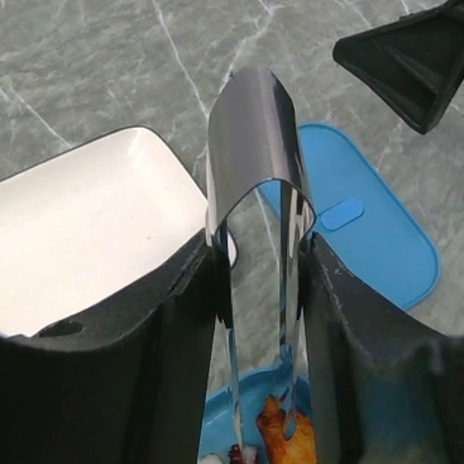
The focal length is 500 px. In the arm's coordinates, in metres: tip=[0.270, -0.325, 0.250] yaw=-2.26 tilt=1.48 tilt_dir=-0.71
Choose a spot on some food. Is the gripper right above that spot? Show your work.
Food: pixel (290, 446)
Spot straight below the gripper: (261, 240)
Gap right in the image ≈ 0.048 m
Gap up in the image ≈ -0.033 m
Image right, in the arm's axes = (cos(yaw), sin(yaw)) = (cos(-2.26), sin(-2.26)) = (-0.636, -0.772)
Image up, in the arm's axes = (-sin(yaw), cos(yaw)) = (0.772, -0.636)
Move = gap right * image right + gap up * image up = 0.048 * (-0.636, -0.772) + (-0.033) * (0.772, -0.636) = (-0.056, -0.016) m
New position = tip + move = (0.270, -0.325) + (-0.056, -0.016) = (0.214, -0.341) m
Distance to move = sqrt((-0.056)^2 + (-0.016)^2) = 0.058 m
Lined up (within 0.02 m)? 0.058 >= 0.02, so no
